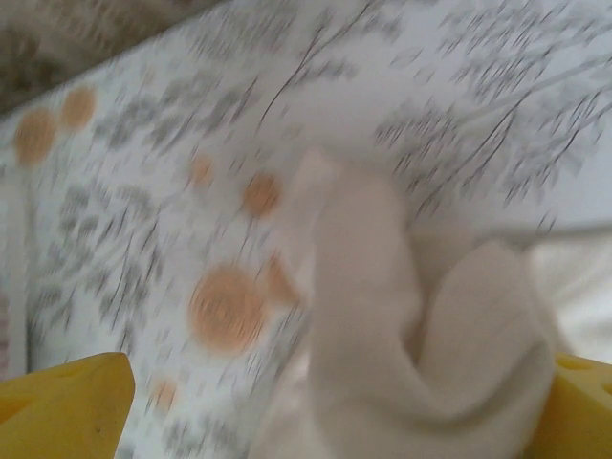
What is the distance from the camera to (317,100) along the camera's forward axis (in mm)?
164

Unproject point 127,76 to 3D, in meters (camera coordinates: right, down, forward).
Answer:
(-0.104, -0.087, 0.211)

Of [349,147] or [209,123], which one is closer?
[349,147]

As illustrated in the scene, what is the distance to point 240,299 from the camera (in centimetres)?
16.7

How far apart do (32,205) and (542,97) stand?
0.275 metres

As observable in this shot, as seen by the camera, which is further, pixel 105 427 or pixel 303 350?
pixel 303 350

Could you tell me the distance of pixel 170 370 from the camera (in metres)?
0.177

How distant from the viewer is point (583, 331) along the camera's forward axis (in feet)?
0.390

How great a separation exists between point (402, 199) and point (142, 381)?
151 mm

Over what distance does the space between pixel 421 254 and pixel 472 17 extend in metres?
0.094

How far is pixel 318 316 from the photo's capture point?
13.6 centimetres

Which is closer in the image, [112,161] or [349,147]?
[349,147]

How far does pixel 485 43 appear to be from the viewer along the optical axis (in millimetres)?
140

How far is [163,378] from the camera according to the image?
0.178m

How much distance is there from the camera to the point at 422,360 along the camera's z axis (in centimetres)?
12.1

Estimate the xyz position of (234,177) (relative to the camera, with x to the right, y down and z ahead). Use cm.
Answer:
(-3.5, -2.5, 17.5)

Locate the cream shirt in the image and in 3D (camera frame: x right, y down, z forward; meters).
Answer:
[382,316], at (0.025, 0.029, 0.126)

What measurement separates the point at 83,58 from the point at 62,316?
0.161 m
